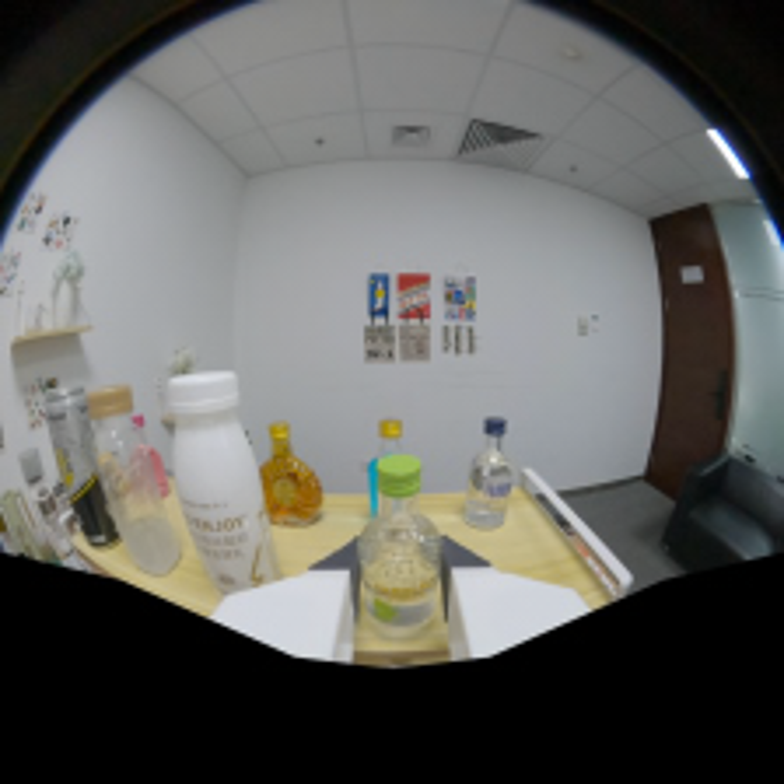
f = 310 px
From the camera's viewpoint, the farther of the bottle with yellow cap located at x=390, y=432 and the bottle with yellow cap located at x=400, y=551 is the bottle with yellow cap located at x=390, y=432.
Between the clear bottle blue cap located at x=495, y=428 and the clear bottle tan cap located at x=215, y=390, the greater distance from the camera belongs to the clear bottle blue cap.
